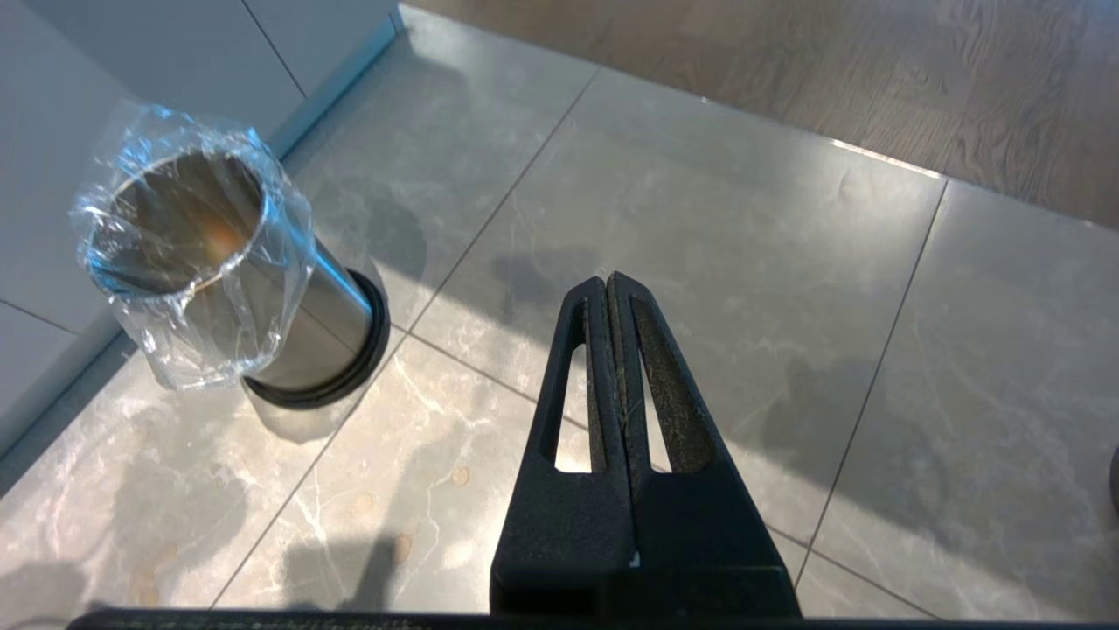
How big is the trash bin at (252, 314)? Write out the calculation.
Physical size ≈ 37.3 cm
Edge pixels: (123, 151), (325, 405)
Apparent size = √((325 - 123)² + (405 - 151)²) = 325 px
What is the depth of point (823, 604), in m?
0.602
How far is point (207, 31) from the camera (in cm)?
71.7
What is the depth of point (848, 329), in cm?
73.9
